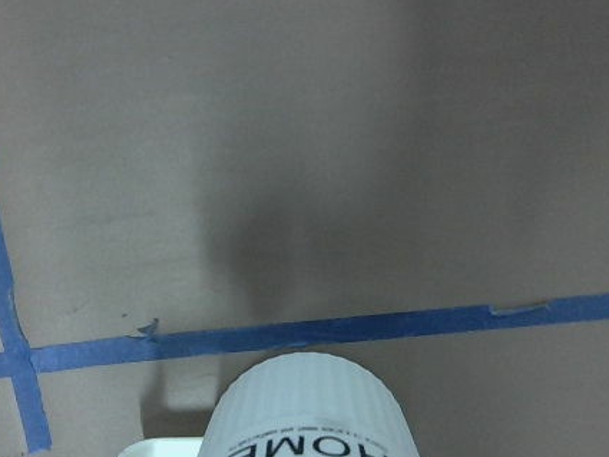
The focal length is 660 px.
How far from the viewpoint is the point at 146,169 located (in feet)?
0.775

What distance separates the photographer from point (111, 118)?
0.764 feet

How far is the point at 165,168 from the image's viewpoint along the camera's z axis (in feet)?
0.774

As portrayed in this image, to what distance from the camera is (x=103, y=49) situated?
0.228 m

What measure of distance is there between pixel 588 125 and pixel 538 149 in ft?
0.060

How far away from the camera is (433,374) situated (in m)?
0.251

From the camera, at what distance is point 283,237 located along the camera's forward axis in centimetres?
24.1

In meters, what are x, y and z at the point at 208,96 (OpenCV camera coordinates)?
(-0.033, -0.045, 0.231)

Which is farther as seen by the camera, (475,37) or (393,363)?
(393,363)

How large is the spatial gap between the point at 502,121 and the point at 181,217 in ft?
0.385

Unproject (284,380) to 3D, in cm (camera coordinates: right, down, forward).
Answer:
(-0.7, 5.0, 21.6)

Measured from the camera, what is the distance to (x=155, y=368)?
9.84 inches

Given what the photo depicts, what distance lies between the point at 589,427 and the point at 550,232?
80 millimetres

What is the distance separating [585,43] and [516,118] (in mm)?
32

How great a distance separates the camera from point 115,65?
0.229 meters

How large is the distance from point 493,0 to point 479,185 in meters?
0.061

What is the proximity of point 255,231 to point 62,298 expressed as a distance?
0.254 feet

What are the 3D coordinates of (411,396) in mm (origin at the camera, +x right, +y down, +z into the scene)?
(41, 64, 252)

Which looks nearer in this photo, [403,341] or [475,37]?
[475,37]

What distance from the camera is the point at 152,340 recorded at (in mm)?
248
